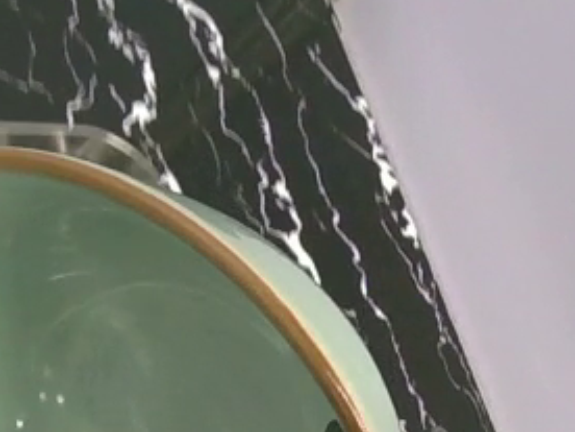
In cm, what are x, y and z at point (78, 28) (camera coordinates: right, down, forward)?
(-9.4, -8.4, 40.7)

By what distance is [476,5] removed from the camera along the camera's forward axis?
0.519 m

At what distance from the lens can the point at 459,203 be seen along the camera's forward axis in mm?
536

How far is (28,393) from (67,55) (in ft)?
0.786

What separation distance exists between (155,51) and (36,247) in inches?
10.71

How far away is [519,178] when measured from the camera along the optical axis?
505mm

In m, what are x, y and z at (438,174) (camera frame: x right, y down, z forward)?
(0.101, -0.028, 0.545)

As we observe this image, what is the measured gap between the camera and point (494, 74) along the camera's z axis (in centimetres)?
51.3

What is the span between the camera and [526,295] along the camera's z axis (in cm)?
50.5

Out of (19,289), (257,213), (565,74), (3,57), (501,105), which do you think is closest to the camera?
(19,289)

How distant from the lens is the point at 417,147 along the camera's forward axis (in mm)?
555

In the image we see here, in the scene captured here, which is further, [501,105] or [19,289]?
[501,105]

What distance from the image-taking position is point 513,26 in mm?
501

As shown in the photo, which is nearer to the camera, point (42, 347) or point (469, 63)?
point (42, 347)

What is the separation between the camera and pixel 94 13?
418 millimetres

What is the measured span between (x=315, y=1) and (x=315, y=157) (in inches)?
4.57

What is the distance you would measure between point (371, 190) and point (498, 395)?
15.0cm

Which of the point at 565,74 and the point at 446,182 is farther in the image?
the point at 446,182

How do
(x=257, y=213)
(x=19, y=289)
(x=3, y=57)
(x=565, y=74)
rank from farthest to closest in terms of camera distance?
(x=565, y=74) → (x=257, y=213) → (x=3, y=57) → (x=19, y=289)

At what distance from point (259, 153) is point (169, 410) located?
0.883 feet

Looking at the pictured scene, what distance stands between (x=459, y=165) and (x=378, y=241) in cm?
9.9

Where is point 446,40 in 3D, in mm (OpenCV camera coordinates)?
(104, -112, 537)

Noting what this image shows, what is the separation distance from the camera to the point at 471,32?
1.714 feet
